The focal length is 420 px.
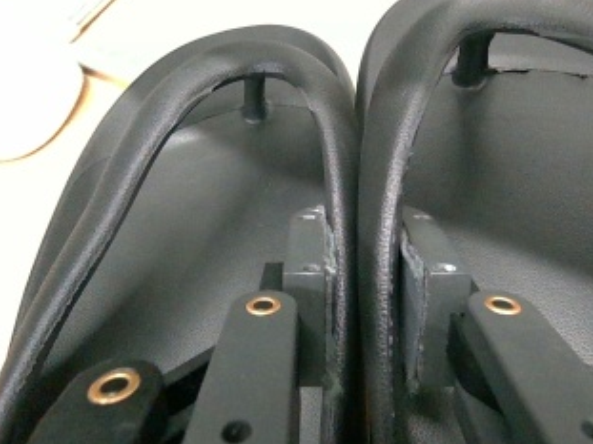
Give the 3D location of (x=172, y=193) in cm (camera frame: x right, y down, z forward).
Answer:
(-5.8, -1.3, 19.9)

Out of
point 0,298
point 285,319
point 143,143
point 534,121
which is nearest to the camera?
point 285,319

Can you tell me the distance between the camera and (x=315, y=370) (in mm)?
79

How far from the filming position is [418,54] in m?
0.096

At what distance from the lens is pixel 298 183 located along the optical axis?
175mm

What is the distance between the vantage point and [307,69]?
12.8 centimetres

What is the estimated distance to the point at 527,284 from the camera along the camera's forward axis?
4.89 inches

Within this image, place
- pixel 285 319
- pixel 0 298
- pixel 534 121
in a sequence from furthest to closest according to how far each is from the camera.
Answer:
pixel 0 298 > pixel 534 121 > pixel 285 319

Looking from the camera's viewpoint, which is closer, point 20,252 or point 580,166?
point 580,166

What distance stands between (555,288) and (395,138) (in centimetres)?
7.6

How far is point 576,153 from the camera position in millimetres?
159

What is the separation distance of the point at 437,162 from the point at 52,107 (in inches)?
9.89

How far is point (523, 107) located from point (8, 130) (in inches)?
12.05

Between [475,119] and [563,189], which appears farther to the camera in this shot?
[475,119]

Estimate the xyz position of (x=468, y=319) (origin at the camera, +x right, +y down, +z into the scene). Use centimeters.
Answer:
(2.9, 1.6, 6.8)

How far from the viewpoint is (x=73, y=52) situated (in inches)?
11.58

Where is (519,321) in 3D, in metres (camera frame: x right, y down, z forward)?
(0.036, 0.016, 0.065)

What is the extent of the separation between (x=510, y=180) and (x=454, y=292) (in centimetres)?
10.6

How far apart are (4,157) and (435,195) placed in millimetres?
264

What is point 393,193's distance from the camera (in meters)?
0.090

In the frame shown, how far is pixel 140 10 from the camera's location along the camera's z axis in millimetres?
303

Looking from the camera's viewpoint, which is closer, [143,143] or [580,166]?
[143,143]

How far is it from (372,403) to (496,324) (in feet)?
0.105
